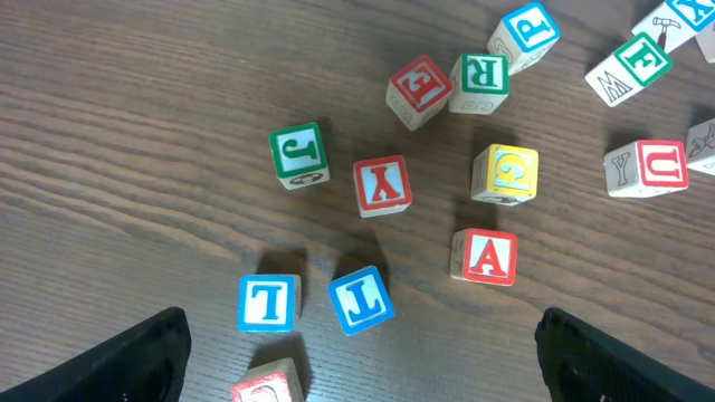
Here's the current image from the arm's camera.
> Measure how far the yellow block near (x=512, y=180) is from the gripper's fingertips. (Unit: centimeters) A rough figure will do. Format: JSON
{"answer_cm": 16}
